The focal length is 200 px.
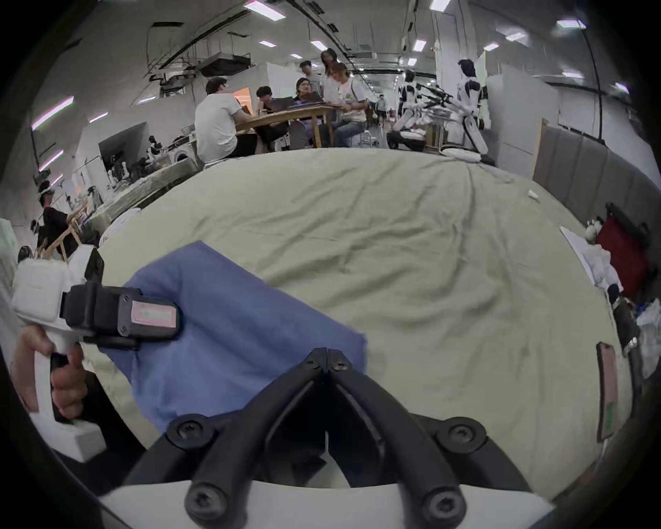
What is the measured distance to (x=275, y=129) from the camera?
2211 millimetres

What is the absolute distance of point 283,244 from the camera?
0.287 m

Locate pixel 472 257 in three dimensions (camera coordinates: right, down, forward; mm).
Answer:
(203, -11, 234)

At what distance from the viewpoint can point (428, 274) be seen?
0.220 metres

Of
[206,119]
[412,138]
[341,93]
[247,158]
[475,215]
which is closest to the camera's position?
[475,215]

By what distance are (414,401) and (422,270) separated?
0.498ft

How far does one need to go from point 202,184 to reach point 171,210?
10.34 inches

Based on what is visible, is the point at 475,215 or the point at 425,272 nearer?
the point at 425,272

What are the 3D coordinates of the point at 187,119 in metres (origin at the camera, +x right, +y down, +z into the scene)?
(-4.627, -4.702, 4.034)

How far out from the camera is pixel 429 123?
9.085 ft

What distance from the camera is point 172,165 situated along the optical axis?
134.4 cm

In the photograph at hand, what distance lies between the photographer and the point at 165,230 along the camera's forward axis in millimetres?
405

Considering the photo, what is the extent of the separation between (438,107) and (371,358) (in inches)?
152.37

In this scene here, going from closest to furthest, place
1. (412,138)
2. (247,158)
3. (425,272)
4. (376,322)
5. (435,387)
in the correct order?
(435,387) < (376,322) < (425,272) < (247,158) < (412,138)

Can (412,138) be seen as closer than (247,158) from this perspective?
No

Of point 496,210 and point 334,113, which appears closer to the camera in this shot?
point 496,210

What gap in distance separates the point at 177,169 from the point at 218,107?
2.414 feet

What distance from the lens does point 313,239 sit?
28.9 cm

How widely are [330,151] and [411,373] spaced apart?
0.938 m

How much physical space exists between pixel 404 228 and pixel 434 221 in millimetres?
67

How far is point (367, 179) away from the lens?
1.557ft

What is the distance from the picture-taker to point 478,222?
0.980ft

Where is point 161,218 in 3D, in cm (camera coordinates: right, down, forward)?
(-56.5, -15.4, 48.6)
